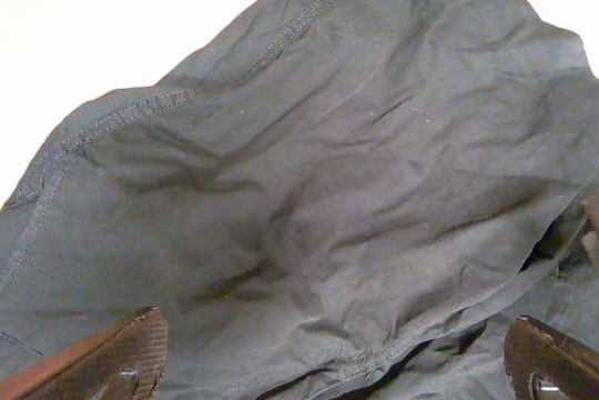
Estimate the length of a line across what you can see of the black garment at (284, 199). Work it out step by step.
Real span ≈ 44.2 cm
Edge pixels: (10, 199), (579, 199)
Span in pixels = 579 − 10 = 569 px
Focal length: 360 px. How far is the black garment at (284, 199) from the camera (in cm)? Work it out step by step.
Distance = focal length × real span / span in pixels = 360 × 44.2 / 569 = 28.0 cm
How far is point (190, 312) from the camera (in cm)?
27.0
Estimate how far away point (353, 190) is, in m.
0.283
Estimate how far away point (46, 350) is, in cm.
25.5
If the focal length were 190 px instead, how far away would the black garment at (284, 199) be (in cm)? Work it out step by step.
Distance = focal length × real span / span in pixels = 190 × 44.2 / 569 = 14.8 cm
